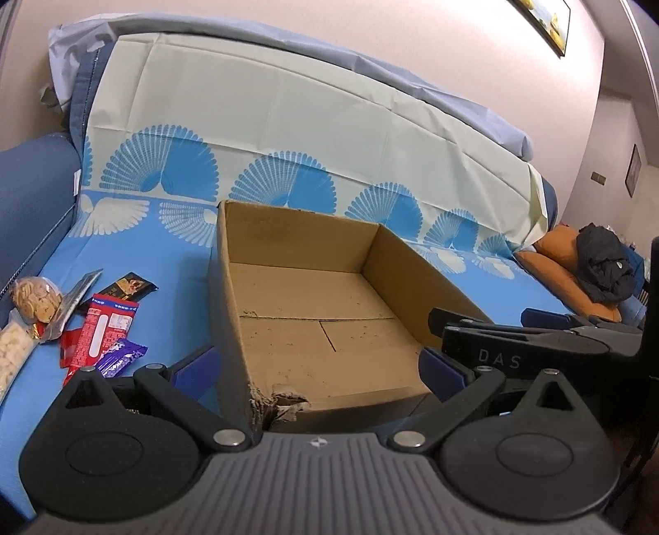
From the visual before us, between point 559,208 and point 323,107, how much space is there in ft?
5.717

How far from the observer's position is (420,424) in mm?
64

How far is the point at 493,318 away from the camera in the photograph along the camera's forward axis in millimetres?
631

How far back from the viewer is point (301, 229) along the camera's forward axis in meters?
0.483

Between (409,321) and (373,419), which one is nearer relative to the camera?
(373,419)

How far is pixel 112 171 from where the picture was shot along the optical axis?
1.704ft

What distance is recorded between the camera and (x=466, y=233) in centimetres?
99.0

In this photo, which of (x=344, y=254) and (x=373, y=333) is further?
(x=344, y=254)

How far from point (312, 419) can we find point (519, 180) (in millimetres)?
1303

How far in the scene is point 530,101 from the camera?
1033 millimetres

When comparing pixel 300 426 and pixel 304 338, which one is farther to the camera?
pixel 304 338

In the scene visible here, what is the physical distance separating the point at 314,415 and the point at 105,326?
0.881 feet

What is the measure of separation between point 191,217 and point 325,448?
64.3 centimetres

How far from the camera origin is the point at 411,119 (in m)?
0.767

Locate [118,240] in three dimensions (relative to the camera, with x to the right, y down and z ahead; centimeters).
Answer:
(-37.4, -6.3, 47.2)

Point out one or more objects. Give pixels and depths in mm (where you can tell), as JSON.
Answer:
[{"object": "dark garment", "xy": [601, 264]}, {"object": "purple wrapper", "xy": [122, 356], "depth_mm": 246}, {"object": "dark packet", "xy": [130, 286], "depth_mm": 362}, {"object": "orange cushion", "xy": [564, 264], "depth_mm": 1000}, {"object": "red packet", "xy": [101, 329], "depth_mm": 273}]

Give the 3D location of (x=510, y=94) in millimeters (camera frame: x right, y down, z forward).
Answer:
(830, -790, 978)

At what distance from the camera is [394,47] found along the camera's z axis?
2.486ft
